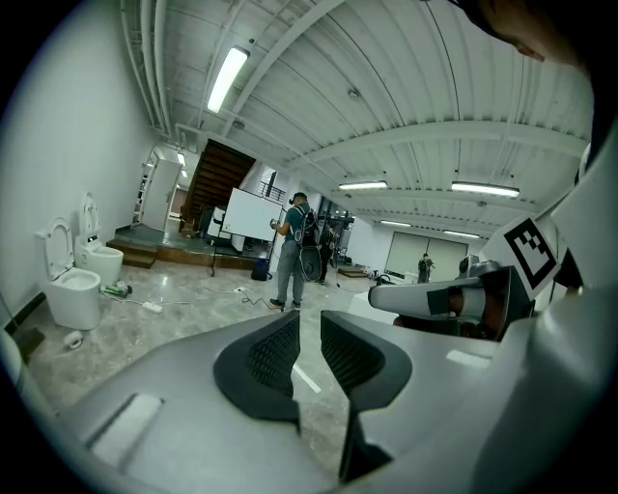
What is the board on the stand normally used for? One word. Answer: Writing
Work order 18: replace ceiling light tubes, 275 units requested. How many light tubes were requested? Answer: 275 units
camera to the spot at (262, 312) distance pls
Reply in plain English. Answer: 1.76 meters.
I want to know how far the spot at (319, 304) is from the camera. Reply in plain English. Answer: Around 2.47 meters.
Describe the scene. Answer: A wide fisheye view shows a large white room with a shiny tiled floor, exposed ceiling beams and bright strip lights. Two toilets stand along the left wall, and a few people are farther back near a whiteboard and a staircase. A gripper with dark textured fingers fills the foreground.
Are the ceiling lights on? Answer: Yes, they're on.
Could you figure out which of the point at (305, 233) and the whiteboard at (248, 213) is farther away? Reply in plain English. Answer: The whiteboard is deeper.
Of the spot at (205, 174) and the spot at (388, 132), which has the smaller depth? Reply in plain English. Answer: I'd say the spot at (388, 132).
